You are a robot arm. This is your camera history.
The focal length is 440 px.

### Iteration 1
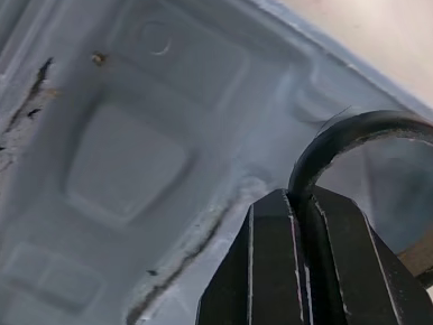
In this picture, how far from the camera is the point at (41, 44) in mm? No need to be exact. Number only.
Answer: 96
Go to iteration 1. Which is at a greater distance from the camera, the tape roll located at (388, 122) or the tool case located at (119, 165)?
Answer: tool case
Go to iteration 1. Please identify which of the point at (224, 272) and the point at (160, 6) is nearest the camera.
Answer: point at (224, 272)

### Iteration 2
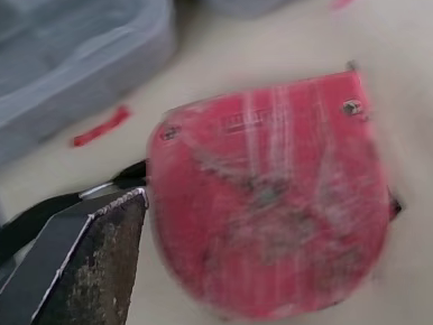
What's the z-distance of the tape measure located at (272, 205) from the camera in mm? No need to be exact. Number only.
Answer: 98

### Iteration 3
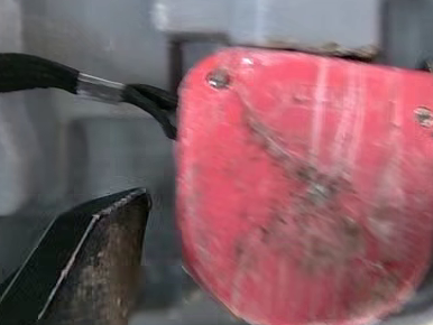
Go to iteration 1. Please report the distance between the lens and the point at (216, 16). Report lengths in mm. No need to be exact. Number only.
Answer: 101

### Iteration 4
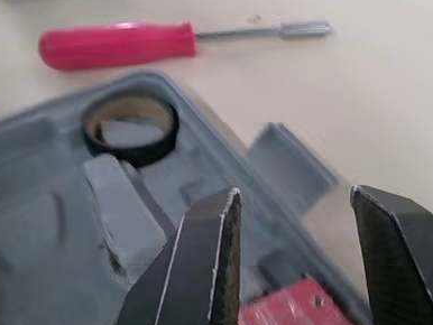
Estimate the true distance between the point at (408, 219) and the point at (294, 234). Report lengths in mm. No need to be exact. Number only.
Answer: 85
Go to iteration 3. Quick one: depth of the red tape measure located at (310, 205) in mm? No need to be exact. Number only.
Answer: 86
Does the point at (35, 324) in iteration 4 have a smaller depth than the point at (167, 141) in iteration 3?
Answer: no
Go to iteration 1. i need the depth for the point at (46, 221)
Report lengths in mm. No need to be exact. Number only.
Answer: 114
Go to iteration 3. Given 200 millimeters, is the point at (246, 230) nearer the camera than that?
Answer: yes
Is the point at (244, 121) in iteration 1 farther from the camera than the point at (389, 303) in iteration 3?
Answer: yes
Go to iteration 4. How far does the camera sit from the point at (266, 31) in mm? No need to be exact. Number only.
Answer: 282
